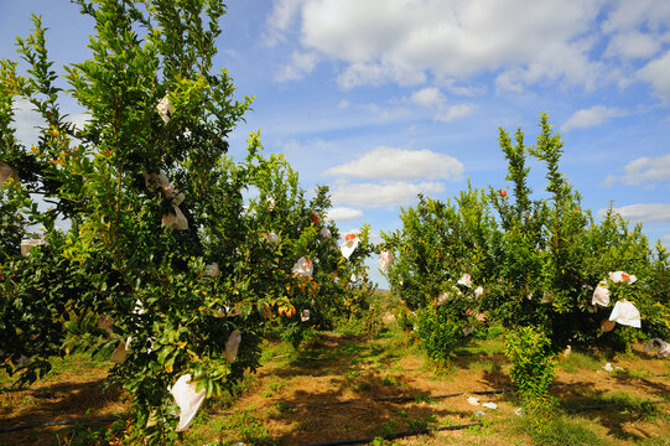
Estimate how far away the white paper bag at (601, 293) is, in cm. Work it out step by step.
Opposite edges: (602, 280), (602, 307)
True span ≈ 37.3 cm
Apparent span = 307 - 280 = 27 px
Focal length ≈ 330 px
Depth = focal length · true span / apparent span = 330 · 37.3 / 27 = 455.9 cm
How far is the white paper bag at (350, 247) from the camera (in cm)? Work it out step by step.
Opposite edges: (355, 233), (343, 257)
True span ≈ 32.0 cm
Apparent span = √((355 - 343)² + (257 - 233)²) = 27 px
Depth = focal length · true span / apparent span = 330 · 32.0 / 27 = 391.1 cm
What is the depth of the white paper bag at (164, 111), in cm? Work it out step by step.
Opposite edges: (160, 99), (169, 121)
True span ≈ 20.6 cm
Apparent span = √((169 - 160)² + (121 - 99)²) = 24 px
Depth = focal length · true span / apparent span = 330 · 20.6 / 24 = 283.3 cm
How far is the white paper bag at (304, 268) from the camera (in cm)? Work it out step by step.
Opposite edges: (292, 269), (313, 269)
True span ≈ 21.4 cm
Apparent span = 313 - 292 = 21 px
Depth = focal length · true span / apparent span = 330 · 21.4 / 21 = 336.3 cm
